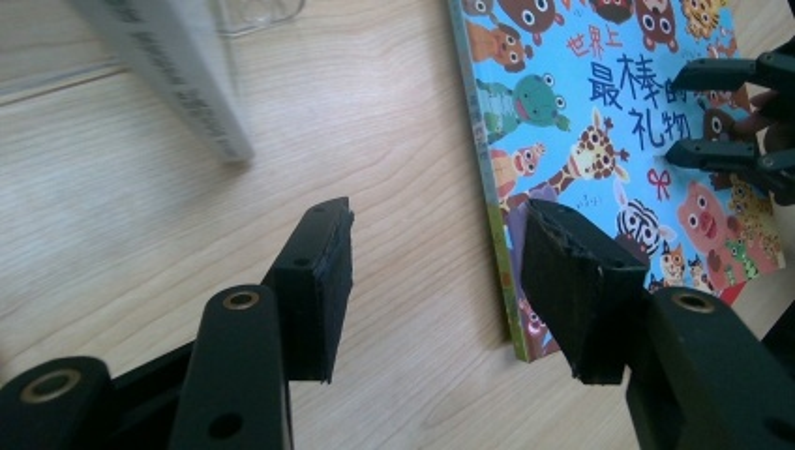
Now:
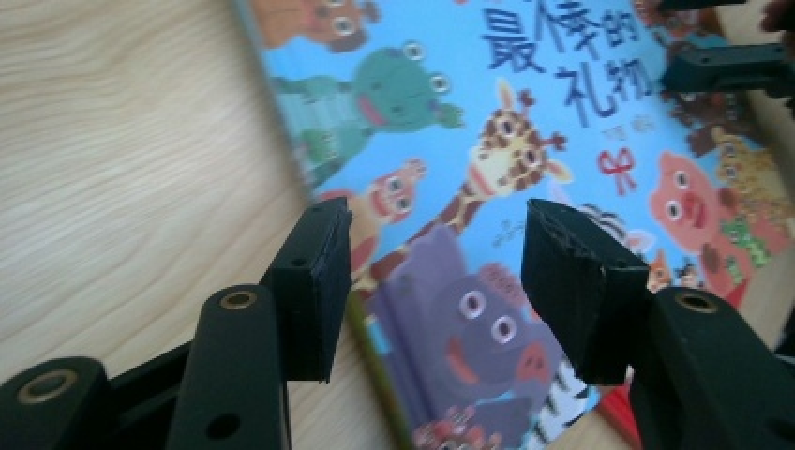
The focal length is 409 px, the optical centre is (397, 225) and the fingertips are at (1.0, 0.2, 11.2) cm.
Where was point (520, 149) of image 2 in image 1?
[600, 153]
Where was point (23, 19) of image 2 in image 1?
[347, 22]
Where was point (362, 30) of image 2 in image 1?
[523, 62]
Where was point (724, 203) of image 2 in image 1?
[730, 227]
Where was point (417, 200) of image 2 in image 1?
[538, 167]
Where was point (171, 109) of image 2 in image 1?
[408, 84]
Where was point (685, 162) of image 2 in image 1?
[706, 191]
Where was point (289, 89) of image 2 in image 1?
[481, 86]
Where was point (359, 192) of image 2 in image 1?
[509, 153]
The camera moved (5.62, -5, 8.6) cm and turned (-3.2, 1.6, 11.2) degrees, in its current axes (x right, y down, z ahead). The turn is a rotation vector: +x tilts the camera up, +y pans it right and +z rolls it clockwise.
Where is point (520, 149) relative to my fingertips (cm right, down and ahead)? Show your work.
Match in image 1: (600, 153)
Lens distortion: small
Corrected for the turn = (600, 153) rotated by (3.2, -1.6, -11.2) degrees = (569, 93)
Shift in y = 93 − 149 = -56 px
Pixels from centre = 93 − 225 = -132 px
Depth = (focal length × move down − pixels from centre × move ahead) ÷ shift = (409 × (-5) − (-132) × 8.6) ÷ (-56) = (-2045 − (-1135.2)) ÷ (-56) = -909.8 ÷ (-56) = 16.2 cm
Right of the camera = (x − centre x) × depth ÷ focal length = (520 − 397) × 16.2 ÷ 409 = 4.9 cm
Down from the camera = (y − centre y) × depth ÷ focal length = (149 − 225) × 16.2 ÷ 409 = -3.0 cm
From the fingertips = (right, down, depth) − fingertips = (4.9, -3.0, 16.2) − (1.0, 0.2, 11.2) = (3.9, -3.2, 5.0) cm
Between the fingers? no
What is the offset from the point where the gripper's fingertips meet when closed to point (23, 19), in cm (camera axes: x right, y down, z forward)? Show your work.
Match in image 1: (347, 22)
Lens distortion: small
Corrected for the turn = (347, 22) rotated by (3.2, -1.6, -11.2) degrees = (292, 7)
Shift in x = 292 − 23 = 269 px
Pixels from centre = 292 − 397 = -105 px
Depth = (focal length × move right − pixels from centre × move ahead) ÷ shift = (409 × 5.62 − (-105) × 8.6) ÷ 269 = (2298.58 − (-903)) ÷ 269 = 3201.58 ÷ 269 = 11.9 cm
Right of the camera = (x − centre x) × depth ÷ focal length = (23 − 397) × 11.9 ÷ 409 = -10.9 cm
Down from the camera = (y − centre y) × depth ÷ focal length = (19 − 225) × 11.9 ÷ 409 = -6.0 cm
From the fingertips = (right, down, depth) − fingertips = (-10.9, -6.0, 11.9) − (1.0, 0.2, 11.2) = (-11.9, -6.2, 0.7) cm
Between the fingers? no
